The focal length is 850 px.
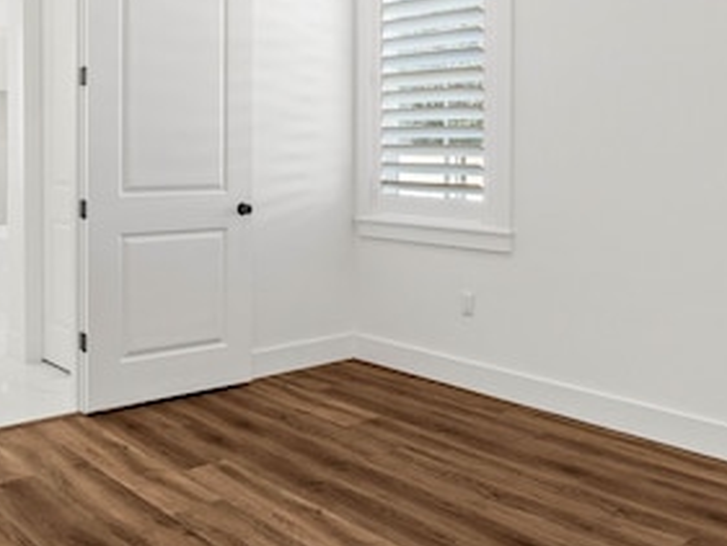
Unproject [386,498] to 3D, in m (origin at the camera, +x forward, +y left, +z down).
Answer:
(3.21, -0.07, 0.78)

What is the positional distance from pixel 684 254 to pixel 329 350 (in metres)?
2.10

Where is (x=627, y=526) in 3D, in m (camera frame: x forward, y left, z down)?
(3.05, -0.85, 0.81)

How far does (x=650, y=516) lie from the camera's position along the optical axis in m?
3.13

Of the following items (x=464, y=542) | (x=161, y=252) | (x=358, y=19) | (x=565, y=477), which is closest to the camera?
(x=464, y=542)

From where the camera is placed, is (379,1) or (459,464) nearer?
(459,464)

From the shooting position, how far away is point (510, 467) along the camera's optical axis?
3547 millimetres

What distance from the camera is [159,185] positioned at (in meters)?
4.12

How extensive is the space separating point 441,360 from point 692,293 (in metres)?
1.42

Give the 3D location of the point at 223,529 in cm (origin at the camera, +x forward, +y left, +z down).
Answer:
(292, 47, 82)

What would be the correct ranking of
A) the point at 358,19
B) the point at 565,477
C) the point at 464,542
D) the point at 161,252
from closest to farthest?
1. the point at 464,542
2. the point at 565,477
3. the point at 161,252
4. the point at 358,19

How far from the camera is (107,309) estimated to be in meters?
4.00

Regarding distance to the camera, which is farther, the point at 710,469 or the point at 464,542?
the point at 710,469

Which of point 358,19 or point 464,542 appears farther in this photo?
point 358,19

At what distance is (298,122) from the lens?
4736 millimetres

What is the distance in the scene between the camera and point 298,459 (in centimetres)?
356

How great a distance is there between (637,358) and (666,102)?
111cm

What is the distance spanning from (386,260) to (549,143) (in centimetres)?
126

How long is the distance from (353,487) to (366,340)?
1.88 meters

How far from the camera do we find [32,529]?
286 centimetres

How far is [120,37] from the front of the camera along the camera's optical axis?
3.87m

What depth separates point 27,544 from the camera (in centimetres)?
276

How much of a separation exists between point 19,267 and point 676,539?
361cm
